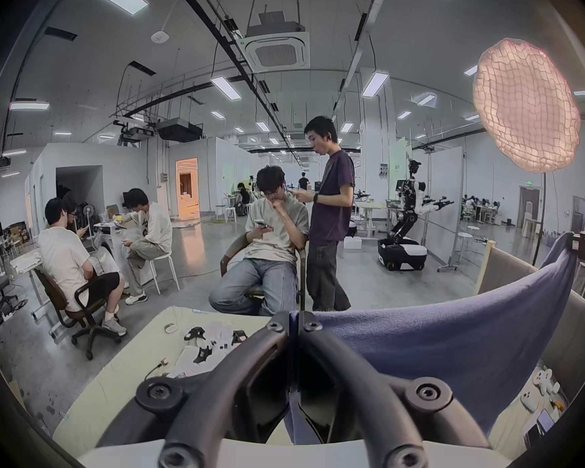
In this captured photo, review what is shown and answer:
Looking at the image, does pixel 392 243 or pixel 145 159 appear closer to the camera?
pixel 392 243

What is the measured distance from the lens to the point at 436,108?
4784mm

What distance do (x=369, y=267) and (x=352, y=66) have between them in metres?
4.56

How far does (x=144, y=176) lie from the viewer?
549.7 centimetres

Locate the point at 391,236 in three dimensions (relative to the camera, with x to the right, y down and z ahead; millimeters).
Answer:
(1405, 41, 2503)

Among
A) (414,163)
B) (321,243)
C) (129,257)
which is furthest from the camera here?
(414,163)

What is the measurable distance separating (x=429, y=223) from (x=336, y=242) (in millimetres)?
2699

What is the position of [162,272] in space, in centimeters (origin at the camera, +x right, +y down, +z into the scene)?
(-186.1, 55.8, 230.8)

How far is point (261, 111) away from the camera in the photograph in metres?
6.08

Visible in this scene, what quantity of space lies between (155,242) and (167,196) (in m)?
5.93

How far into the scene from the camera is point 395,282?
2.11 m

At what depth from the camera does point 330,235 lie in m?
1.21

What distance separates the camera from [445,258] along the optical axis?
7.574 ft

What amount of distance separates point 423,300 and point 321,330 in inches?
86.74

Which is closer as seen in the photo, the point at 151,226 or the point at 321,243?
the point at 321,243

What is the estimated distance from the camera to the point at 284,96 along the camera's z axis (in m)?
5.76

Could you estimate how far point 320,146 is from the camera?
3.854 feet

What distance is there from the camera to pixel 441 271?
2.18 meters

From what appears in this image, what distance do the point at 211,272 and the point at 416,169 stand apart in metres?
3.18

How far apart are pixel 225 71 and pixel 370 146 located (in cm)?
453.5

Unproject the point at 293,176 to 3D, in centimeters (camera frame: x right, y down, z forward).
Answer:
(2.5, -219.4, 712.4)

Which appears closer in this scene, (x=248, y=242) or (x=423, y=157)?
(x=248, y=242)

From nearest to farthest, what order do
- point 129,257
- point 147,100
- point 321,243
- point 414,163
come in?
point 321,243, point 129,257, point 414,163, point 147,100
